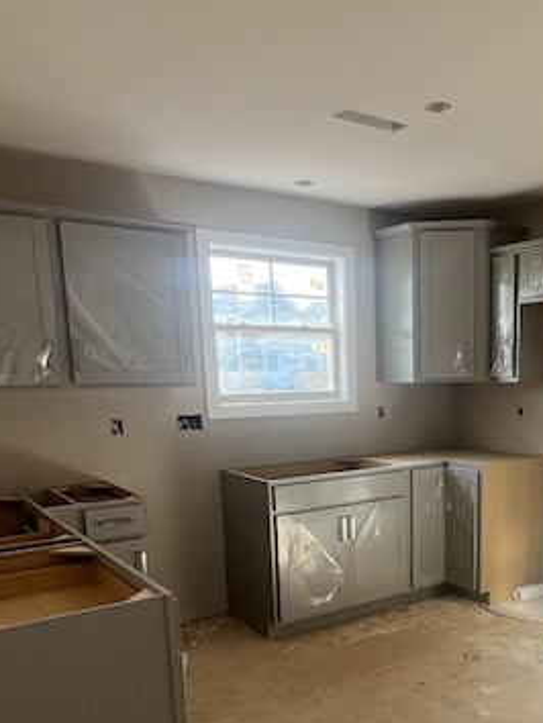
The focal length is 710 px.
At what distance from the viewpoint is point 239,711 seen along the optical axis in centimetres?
302

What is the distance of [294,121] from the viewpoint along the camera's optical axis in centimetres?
332

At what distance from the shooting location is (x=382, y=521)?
13.8 ft

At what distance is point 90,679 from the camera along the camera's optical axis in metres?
1.83

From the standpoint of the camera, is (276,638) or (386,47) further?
(276,638)

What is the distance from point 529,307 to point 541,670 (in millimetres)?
2255

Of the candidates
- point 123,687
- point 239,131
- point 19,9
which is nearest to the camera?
point 123,687

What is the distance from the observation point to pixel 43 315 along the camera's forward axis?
375cm

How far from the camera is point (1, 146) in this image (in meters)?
4.00

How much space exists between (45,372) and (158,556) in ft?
4.03

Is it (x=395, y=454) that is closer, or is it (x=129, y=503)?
(x=129, y=503)

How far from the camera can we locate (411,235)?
468cm

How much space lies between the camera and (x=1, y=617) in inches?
88.1

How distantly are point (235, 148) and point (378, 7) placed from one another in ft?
5.07

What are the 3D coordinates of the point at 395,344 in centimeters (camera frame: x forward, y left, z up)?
(481, -85, 9)

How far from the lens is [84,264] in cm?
386

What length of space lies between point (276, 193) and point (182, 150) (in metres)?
0.93

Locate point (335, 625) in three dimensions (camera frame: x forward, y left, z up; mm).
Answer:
(4052, -382, -1593)

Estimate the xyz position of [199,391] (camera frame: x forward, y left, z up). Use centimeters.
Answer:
(439, 39, -21)

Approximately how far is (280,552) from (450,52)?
8.25 feet

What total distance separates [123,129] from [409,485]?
2.39m

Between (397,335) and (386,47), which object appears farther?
(397,335)

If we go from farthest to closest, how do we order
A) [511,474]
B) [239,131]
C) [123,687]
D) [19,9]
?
[511,474], [239,131], [19,9], [123,687]
